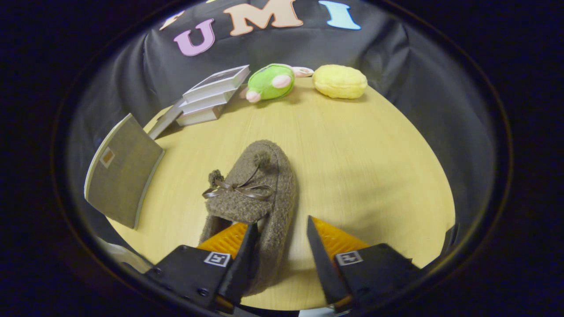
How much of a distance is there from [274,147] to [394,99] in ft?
2.873

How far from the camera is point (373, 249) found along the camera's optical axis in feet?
0.215

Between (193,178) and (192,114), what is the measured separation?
0.784ft

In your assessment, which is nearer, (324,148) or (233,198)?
(233,198)

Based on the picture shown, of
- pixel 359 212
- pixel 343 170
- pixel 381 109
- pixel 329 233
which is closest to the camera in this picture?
pixel 329 233

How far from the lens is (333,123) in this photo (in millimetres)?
298

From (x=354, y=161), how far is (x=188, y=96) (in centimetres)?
45.2

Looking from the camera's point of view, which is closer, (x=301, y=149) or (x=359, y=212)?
(x=359, y=212)

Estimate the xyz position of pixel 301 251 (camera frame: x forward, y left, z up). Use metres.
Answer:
(0.150, -0.021, -0.127)

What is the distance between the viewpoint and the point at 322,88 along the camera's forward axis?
1.140 ft

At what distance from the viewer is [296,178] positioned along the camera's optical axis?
22.3 cm

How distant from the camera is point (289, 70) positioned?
0.314 meters

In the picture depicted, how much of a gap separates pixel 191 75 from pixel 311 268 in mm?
1065

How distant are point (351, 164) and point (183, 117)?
468 millimetres

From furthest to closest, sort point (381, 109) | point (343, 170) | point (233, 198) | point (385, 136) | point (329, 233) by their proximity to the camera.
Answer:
1. point (381, 109)
2. point (385, 136)
3. point (343, 170)
4. point (233, 198)
5. point (329, 233)

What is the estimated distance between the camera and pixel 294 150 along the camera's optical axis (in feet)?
0.856

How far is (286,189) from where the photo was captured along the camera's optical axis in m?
0.162

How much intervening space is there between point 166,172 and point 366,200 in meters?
0.421

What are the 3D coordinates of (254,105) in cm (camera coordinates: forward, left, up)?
(38.4, 8.9, 19.6)

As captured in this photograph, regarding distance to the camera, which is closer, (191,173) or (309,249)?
(309,249)

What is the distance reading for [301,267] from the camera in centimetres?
13.6

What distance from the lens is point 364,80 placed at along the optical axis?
296 mm

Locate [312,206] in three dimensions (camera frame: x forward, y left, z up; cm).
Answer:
(19.0, -3.8, -6.8)
